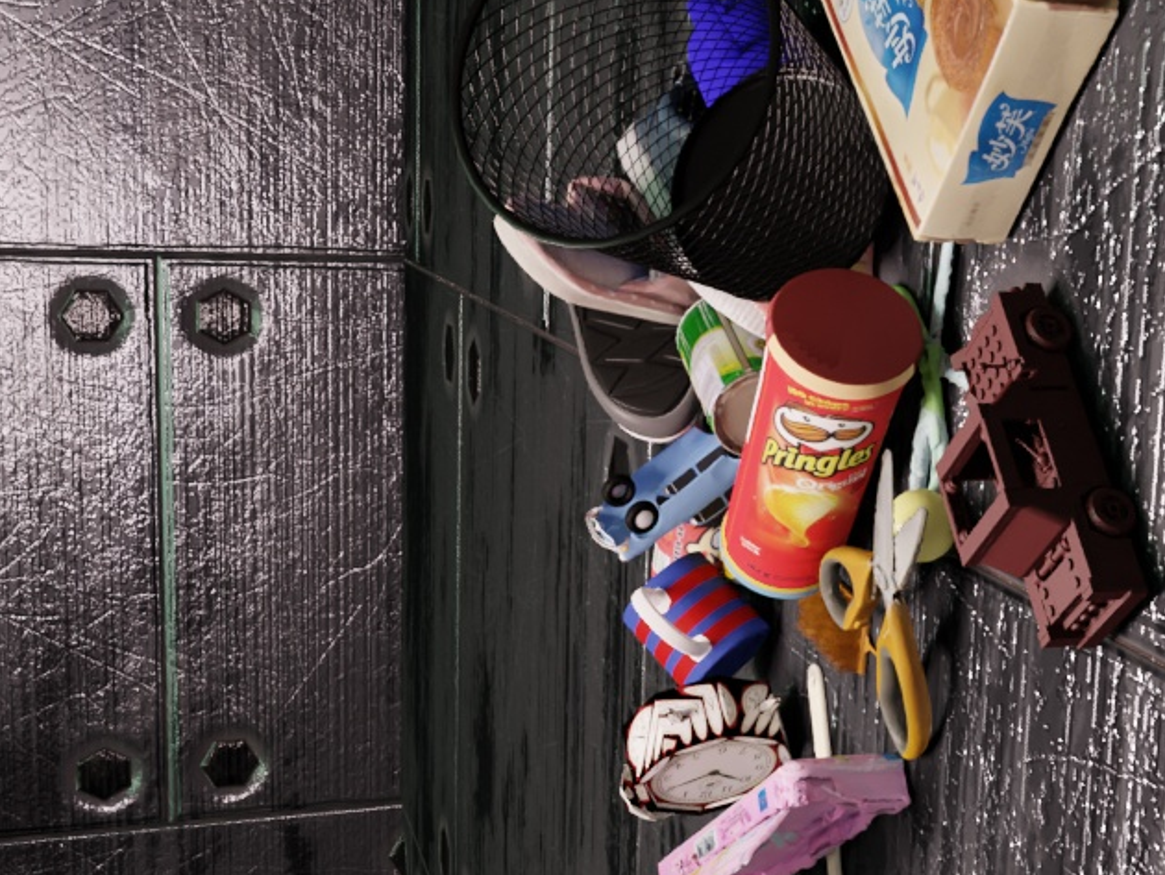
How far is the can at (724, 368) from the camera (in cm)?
115.3
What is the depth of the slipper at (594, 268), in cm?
118.7
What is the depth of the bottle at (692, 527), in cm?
126.3
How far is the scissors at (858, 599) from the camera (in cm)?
92.7
